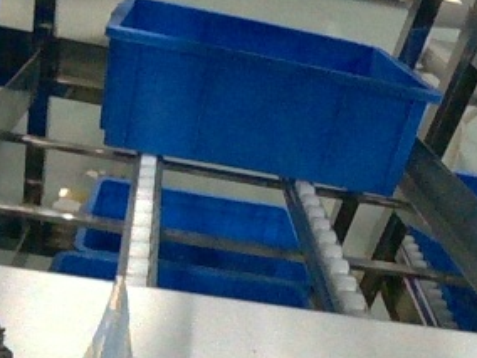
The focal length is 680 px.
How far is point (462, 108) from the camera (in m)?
1.17
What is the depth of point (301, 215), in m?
0.92
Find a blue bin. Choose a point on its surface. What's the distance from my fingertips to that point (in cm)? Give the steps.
Where the fingertips would meet: at (286, 337), depth ≈ 10.1 cm
Blue bin: at (204, 86), depth ≈ 91.8 cm
Ahead = object depth − fingertip depth = 91.8 − 10.1 = 81.7 cm
Right of the fingertips ≈ -3.9 cm
Down from the fingertips ≈ -15.6 cm
Straight-line distance = √(ahead² + right² + down²) = √(81.7² + (-3.9)² + (-15.6)²) = 83.3 cm
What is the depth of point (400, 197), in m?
1.09
